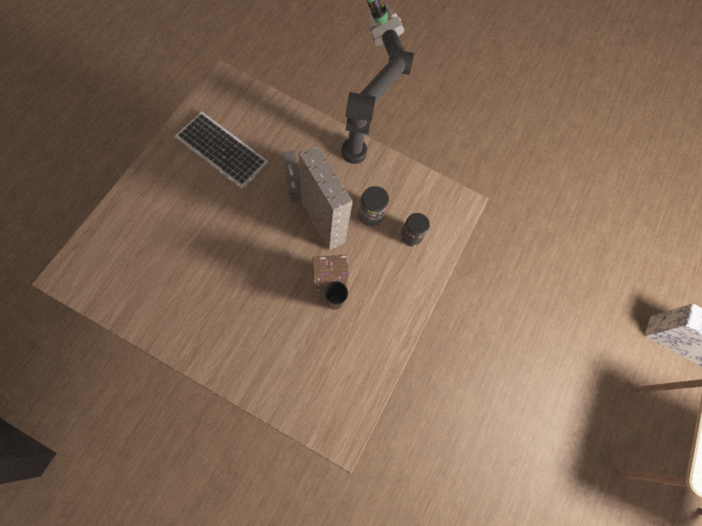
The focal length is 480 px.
Which one's further back, the jar at pixel column 373, row 206 or the surface at column 300, row 470?
Answer: the surface at column 300, row 470
Which one's further back, the cup at pixel column 335, row 295 or the box at pixel column 324, row 197?
Answer: the cup
Which one's further back, the surface at column 332, row 187 or the keyboard at pixel column 221, row 150?
Answer: the keyboard at pixel column 221, row 150
Which one's further back, the surface at column 462, row 103 or the surface at column 335, row 294?
Answer: the surface at column 462, row 103
Which one's further back, the surface at column 119, row 394 or the surface at column 344, row 278?
Answer: the surface at column 119, row 394
Tell me the distance from the camera to the surface at column 302, row 222.
Answer: 1.55 metres
